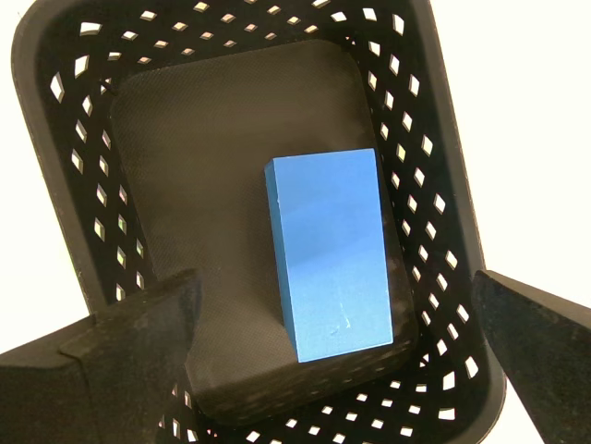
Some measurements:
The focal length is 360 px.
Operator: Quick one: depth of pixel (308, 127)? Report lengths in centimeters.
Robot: 17.9
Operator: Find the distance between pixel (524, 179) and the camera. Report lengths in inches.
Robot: 8.1
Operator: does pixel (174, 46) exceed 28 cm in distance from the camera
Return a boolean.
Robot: false
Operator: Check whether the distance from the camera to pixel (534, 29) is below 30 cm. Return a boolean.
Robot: true
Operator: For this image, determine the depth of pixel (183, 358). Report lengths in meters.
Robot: 0.092
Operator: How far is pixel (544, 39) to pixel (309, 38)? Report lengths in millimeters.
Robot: 136
